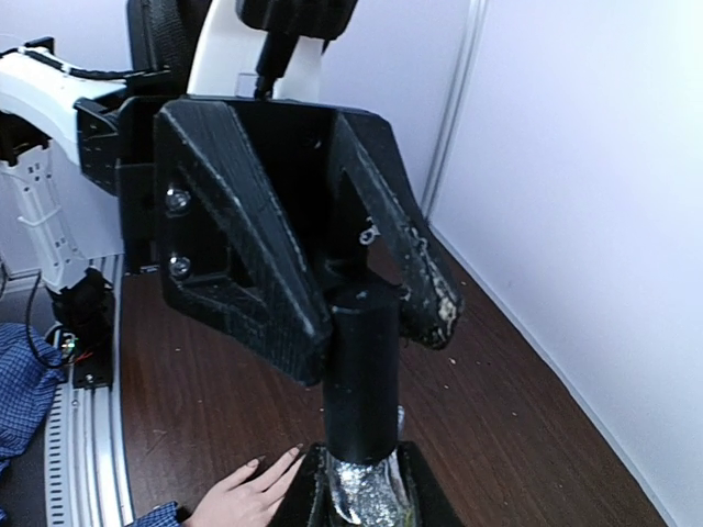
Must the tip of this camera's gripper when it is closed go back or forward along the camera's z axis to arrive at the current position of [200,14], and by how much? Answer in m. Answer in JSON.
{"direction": "forward", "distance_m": 0.045}

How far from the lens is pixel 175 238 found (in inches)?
3.78

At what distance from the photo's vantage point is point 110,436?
1.297 ft

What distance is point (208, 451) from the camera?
419 millimetres

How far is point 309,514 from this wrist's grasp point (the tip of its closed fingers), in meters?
0.04

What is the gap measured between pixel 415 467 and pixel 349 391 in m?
0.03

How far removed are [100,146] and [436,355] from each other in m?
0.56

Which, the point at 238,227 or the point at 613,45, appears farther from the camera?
the point at 613,45

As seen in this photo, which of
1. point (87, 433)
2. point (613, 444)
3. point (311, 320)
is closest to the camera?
point (311, 320)

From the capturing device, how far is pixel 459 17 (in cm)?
64.7

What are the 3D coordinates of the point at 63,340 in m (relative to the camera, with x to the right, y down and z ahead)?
(-0.501, 0.137, 0.490)

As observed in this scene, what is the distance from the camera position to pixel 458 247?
0.86 meters

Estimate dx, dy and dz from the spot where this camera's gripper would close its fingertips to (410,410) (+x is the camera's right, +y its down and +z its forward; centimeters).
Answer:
(7.8, 16.6, 42.7)

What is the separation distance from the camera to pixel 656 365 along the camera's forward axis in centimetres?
44.0

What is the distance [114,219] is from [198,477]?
0.52m

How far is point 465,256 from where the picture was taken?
84.3 cm

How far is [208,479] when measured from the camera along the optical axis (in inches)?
15.39

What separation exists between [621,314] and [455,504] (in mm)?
393

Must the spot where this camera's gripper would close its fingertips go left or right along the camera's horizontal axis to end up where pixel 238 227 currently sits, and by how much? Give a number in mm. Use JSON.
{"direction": "left", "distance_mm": 25}

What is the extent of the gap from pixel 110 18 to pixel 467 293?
0.82 meters

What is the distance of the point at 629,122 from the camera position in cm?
43.8

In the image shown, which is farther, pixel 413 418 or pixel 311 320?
pixel 413 418

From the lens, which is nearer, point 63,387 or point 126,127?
point 126,127

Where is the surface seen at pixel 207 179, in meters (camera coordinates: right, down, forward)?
(-0.033, -0.018, 0.076)

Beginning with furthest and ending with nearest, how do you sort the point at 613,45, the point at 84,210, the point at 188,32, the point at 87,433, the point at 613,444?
the point at 84,210 → the point at 613,444 → the point at 613,45 → the point at 87,433 → the point at 188,32

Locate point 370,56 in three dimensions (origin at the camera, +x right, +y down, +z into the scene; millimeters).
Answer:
(27, -390, 639)

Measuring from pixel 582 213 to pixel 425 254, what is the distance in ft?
1.98
